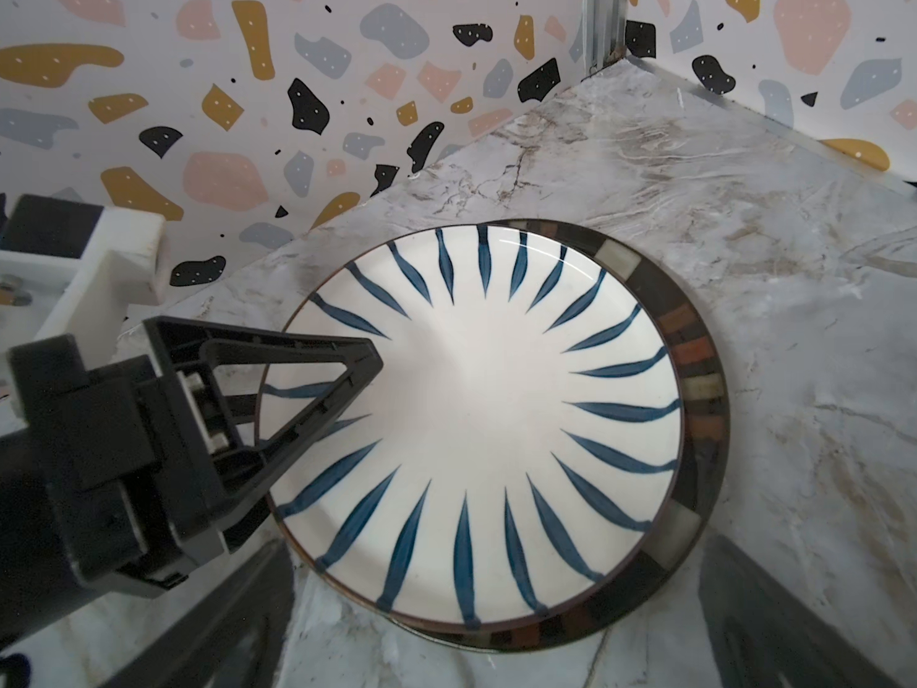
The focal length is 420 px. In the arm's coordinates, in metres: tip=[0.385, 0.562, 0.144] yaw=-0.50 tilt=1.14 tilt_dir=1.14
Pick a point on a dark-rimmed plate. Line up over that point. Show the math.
Dark-rimmed plate: pixel (691, 366)
Spot straight below the gripper: (527, 608)
Gap right in the image ≈ 0.089 m
Gap up in the image ≈ 0.096 m
Image right, in the arm's axes = (cos(yaw), sin(yaw)) = (cos(-0.50), sin(-0.50)) = (0.878, -0.479)
Image up, in the arm's axes = (-sin(yaw), cos(yaw)) = (0.479, 0.878)
Move = gap right × image right + gap up × image up = 0.089 × (0.878, -0.479) + 0.096 × (0.479, 0.878) = (0.124, 0.042) m
Target = tip + move = (0.385, 0.562) + (0.124, 0.042) = (0.509, 0.604) m
Length of the move = √(0.124² + 0.042²) = 0.131 m
Lined up before the move (within 0.02 m)? 0.131 ≥ 0.02, so no
